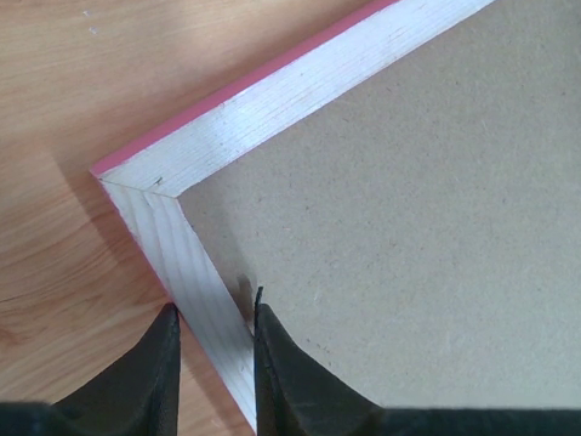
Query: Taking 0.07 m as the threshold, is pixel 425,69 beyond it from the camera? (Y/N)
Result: Y
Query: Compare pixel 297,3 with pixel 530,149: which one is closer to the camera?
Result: pixel 297,3
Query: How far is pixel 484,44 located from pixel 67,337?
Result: about 0.157 m
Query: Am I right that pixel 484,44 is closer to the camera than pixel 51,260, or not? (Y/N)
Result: N
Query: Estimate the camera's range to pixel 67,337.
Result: about 0.139 m
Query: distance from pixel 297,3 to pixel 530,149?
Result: about 0.101 m
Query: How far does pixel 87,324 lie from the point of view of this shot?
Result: about 0.142 m
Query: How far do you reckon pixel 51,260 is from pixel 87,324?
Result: about 0.022 m
